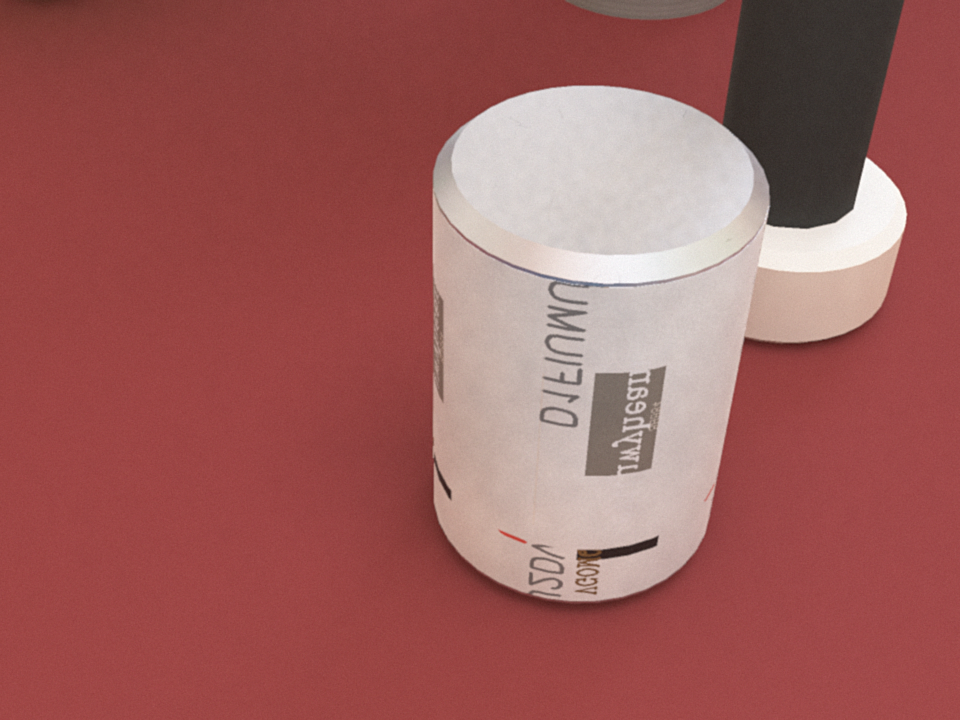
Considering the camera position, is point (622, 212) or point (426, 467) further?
point (426, 467)

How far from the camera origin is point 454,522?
0.352m

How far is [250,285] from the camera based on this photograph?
1.459 feet

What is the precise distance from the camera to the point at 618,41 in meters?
0.568

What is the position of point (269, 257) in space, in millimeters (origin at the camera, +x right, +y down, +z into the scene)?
(-69, -34, 456)

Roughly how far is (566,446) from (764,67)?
0.140 m

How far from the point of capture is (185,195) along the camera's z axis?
1.578ft

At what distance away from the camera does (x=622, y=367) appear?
294 millimetres

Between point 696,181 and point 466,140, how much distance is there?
0.170 feet

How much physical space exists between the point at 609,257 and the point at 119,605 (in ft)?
0.520

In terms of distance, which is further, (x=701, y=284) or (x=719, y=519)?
(x=719, y=519)

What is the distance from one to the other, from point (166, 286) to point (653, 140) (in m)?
0.194

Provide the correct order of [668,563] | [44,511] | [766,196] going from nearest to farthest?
1. [766,196]
2. [668,563]
3. [44,511]

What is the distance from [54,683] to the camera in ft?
1.084

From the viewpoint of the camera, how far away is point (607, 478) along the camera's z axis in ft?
1.038

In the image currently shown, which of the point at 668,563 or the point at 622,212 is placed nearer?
the point at 622,212

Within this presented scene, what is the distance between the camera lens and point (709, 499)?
0.352 metres

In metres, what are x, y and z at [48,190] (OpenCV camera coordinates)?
(-0.150, -0.059, 0.482)

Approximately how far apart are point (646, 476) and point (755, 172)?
0.073 metres

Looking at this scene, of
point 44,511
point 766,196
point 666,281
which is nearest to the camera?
point 666,281

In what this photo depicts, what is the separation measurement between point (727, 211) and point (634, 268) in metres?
0.027

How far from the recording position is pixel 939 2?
599mm

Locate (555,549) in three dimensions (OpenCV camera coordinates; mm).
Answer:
(18, 46, 334)
